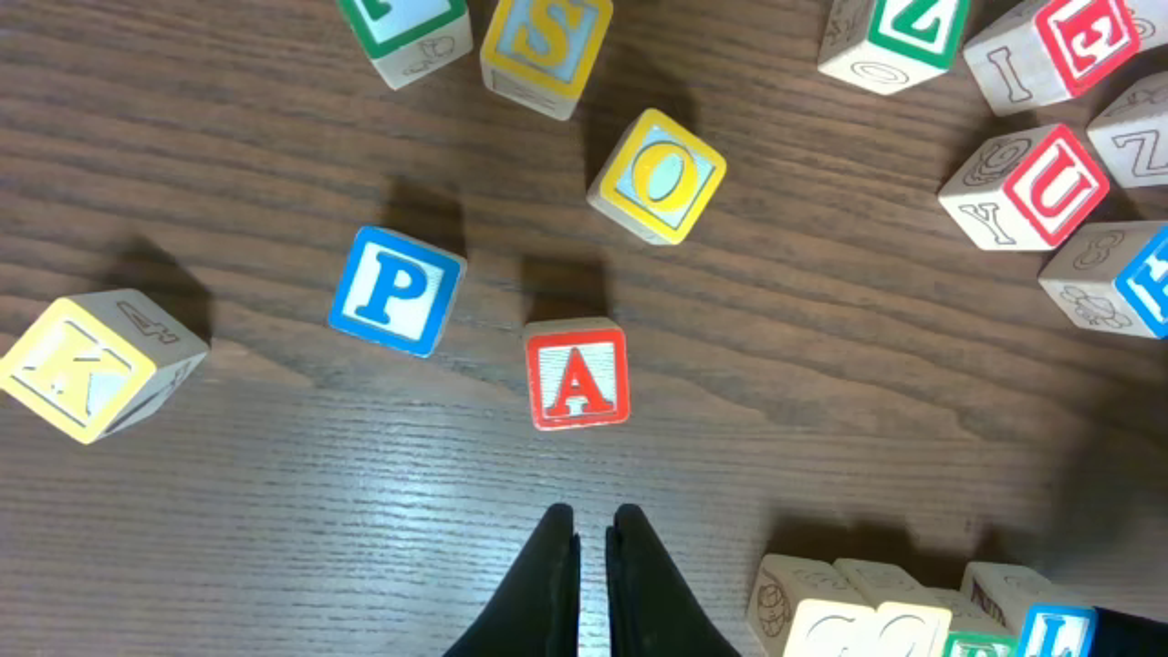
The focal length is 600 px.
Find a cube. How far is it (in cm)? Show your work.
Pixel: (654, 185)
Endpoints: (615, 151), (701, 209)
Apparent size = √((701 - 615)² + (209 - 151)²) = 104 px
Physical size ≈ 3.0 cm
Distance from the camera = focal length × physical size / apparent size = 600 × 3.0 / 104 = 17.3 cm
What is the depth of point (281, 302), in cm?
19.1
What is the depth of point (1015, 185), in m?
0.19
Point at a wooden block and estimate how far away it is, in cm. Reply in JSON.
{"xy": [106, 354], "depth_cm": 15.8}
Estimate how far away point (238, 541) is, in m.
0.20
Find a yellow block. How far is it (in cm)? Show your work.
Pixel: (75, 373)
Endpoints: (40, 413), (108, 329)
Apparent size = √((108 - 40)² + (413 - 329)²) = 108 px
Physical size ≈ 2.9 cm
Distance from the camera = focal length × physical size / apparent size = 600 × 2.9 / 108 = 16.1 cm
